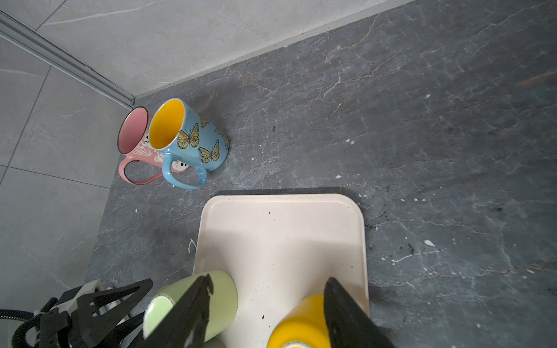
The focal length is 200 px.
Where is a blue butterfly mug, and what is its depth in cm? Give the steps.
Pixel: (184, 135)
Edges: (162, 170), (204, 118)
Apparent size = sqrt((204 - 162)**2 + (170 - 118)**2) = 67 px
True size ~ 10.3 cm
Distance = focal length * true size / apparent size = 200 * 10.3 / 67 = 30.7 cm
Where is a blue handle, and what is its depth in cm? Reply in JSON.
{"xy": [171, 157], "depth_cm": 30.6}
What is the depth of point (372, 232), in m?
0.25
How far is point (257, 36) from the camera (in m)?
0.43
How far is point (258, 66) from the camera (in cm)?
41.7
